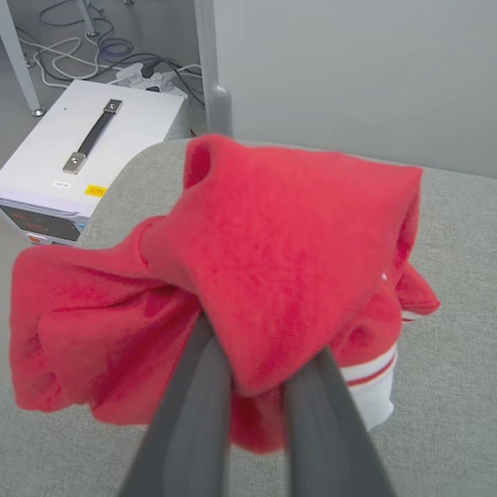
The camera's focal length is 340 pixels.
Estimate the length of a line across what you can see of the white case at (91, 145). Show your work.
True span: about 39.5 cm
Edges: (9, 224), (151, 90)
Span in pixels = sqrt((151 - 9)^2 + (224 - 90)^2) = 195 px
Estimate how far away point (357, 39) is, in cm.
46.5
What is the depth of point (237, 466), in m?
0.215
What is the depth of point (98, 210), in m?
0.350
